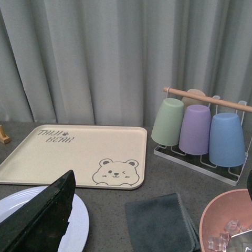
How big is the depth gap between the cup rack near (225, 102) and the pink bowl near (226, 223)? I need it in metres. Digits only.
Answer:
0.127
Work out how far the spot at (202, 40) is from the camera's viewpoint. I need it in metres. Digits only.
Answer:
0.595
Of the two, the spot at (15, 19) and the spot at (198, 175), which is closest to the camera?
Answer:
spot at (198, 175)
If I'm looking through this camera, how far away is the spot at (197, 162)? I need it in metres. Digits only.
Answer:
0.544
